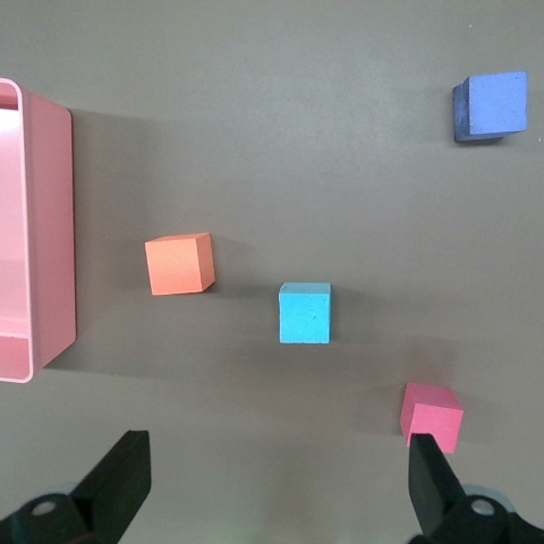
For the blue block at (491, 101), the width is 75 millimetres.
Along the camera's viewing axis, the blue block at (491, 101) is 452 millimetres out.
